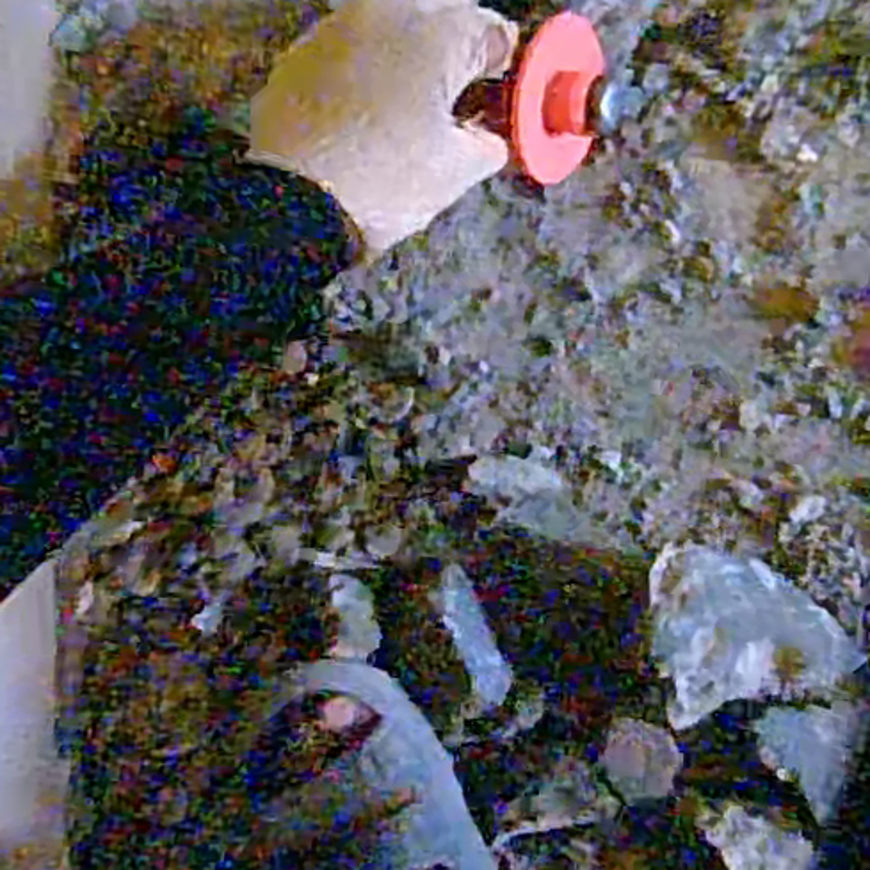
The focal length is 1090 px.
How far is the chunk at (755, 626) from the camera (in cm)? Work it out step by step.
Endpoints: (650, 648), (858, 648)
Real size ≈ 11.1 cm
Size in pixels = 858 - 650 = 208 px
Distance from the camera = focal length · real size / size in pixels = 1090 · 11.1 / 208 = 58.2 cm
